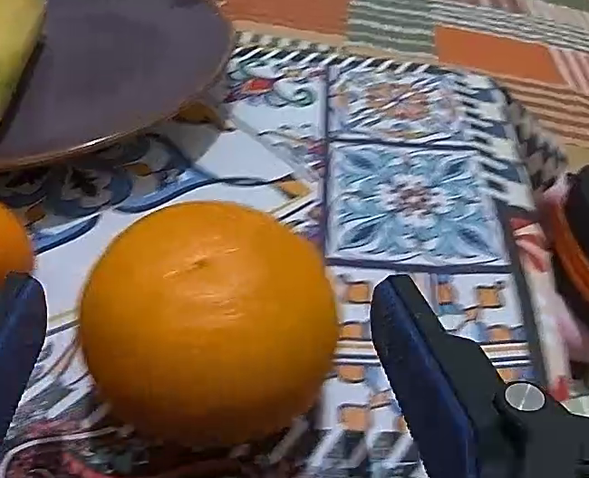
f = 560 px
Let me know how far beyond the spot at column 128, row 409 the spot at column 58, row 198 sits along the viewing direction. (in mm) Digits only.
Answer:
86
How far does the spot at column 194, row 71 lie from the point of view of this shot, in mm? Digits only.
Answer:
233
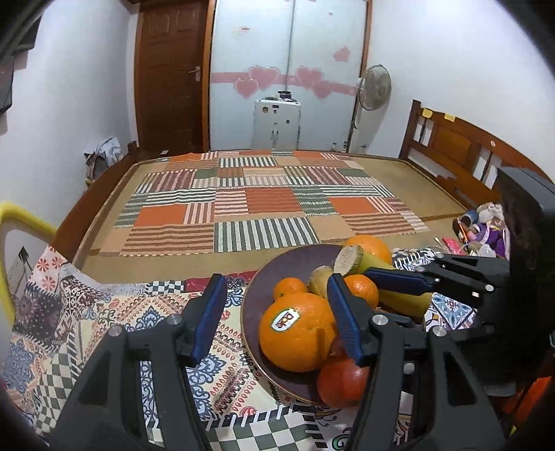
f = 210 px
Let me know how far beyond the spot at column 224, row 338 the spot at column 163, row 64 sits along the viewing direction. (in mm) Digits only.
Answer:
1443
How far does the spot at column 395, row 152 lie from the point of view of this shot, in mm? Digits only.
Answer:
1565
